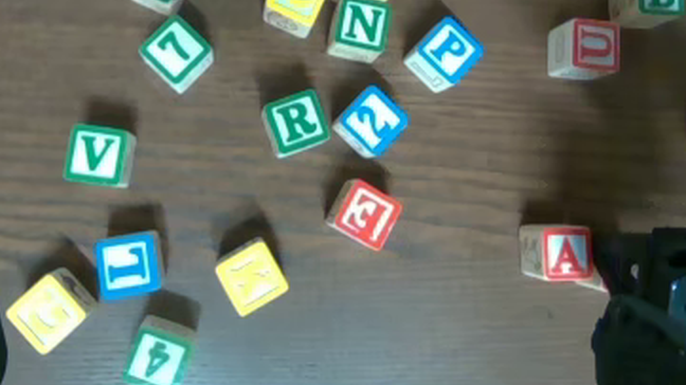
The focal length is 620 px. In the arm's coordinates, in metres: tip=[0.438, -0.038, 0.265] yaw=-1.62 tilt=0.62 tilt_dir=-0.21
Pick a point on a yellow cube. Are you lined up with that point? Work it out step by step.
Yellow cube: at (249, 274)
Going straight down, the gripper lands at: (239, 246)
Offset right in the picture ≈ 0.006 m
Offset up in the picture ≈ -0.014 m
Picture right, in the arm's axes = (cos(yaw), sin(yaw)) = (cos(-1.62), sin(-1.62)) = (-0.049, -0.999)
Picture up, in the arm's axes = (-sin(yaw), cos(yaw)) = (0.999, -0.049)
Move = offset right * picture right + offset up * picture up = 0.006 * (-0.049, -0.999) + (-0.014) * (0.999, -0.049) = (-0.014, -0.005) m
New position = tip + move = (0.438, -0.038) + (-0.014, -0.005) = (0.424, -0.043) m
Length of the move = sqrt((-0.014)^2 + (-0.005)^2) = 0.015 m
Lined up (within 0.02 m)? 0.015 < 0.02, so yes
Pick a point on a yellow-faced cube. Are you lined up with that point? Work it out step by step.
Yellow-faced cube: at (55, 304)
Going straight down, the gripper lands at: (239, 246)
Offset right in the picture ≈ -0.094 m
Offset up in the picture ≈ -0.031 m
Picture right, in the arm's axes = (cos(yaw), sin(yaw)) = (cos(-1.62), sin(-1.62)) = (-0.049, -0.999)
Picture up, in the arm's axes = (-sin(yaw), cos(yaw)) = (0.999, -0.049)
Move = offset right * picture right + offset up * picture up = -0.094 * (-0.049, -0.999) + (-0.031) * (0.999, -0.049) = (-0.026, 0.095) m
New position = tip + move = (0.438, -0.038) + (-0.026, 0.095) = (0.412, 0.057) m
Length of the move = sqrt((-0.026)^2 + 0.095^2) = 0.098 m
Lined up (within 0.02 m)? 0.098 >= 0.02, so no
